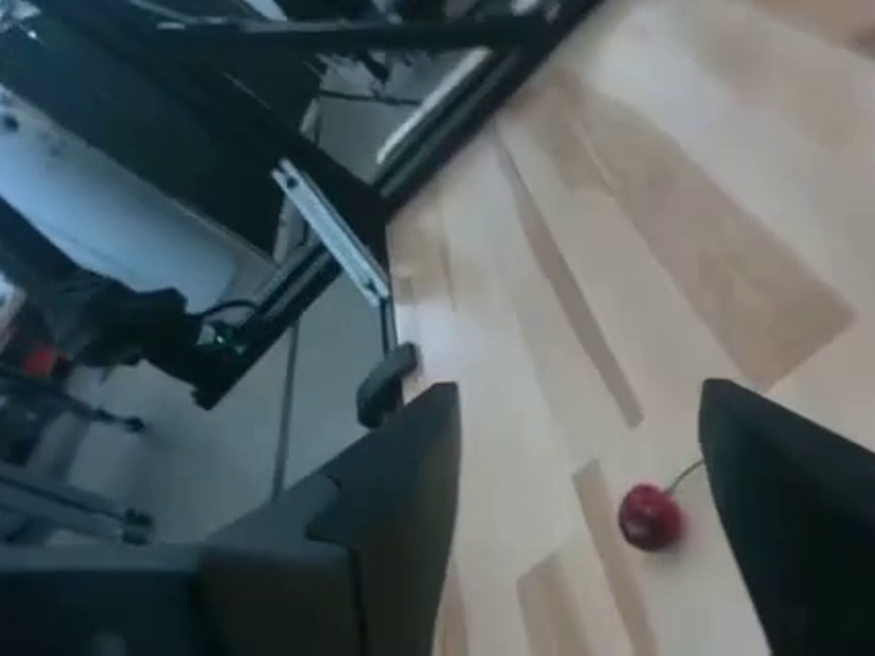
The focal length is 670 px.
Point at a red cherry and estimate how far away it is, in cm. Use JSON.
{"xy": [650, 521], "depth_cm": 24.3}
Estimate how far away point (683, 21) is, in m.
0.461
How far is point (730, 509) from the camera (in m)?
0.093
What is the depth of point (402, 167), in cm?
64.3
